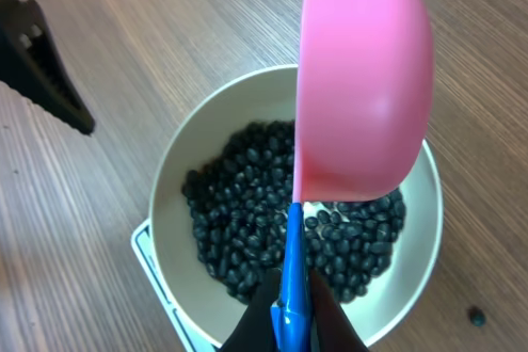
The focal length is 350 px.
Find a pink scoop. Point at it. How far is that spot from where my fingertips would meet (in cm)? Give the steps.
Where the fingertips would meet: at (295, 286), depth: about 9.5 cm
Pink scoop: at (367, 65), depth: about 9.2 cm
Ahead = object depth - fingertip depth = 9.2 - 9.5 = -0.3 cm
Right of the fingertips: about 1.9 cm
Down from the fingertips: about -6.0 cm
Straight-line distance = sqrt(ahead^2 + right^2 + down^2) = sqrt((-0.3)^2 + 1.9^2 + (-6.0)^2) = 6.3 cm
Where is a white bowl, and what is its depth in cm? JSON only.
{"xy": [255, 97], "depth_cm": 24.7}
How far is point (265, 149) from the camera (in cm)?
25.1
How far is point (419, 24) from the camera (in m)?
0.097
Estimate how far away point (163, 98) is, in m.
0.357
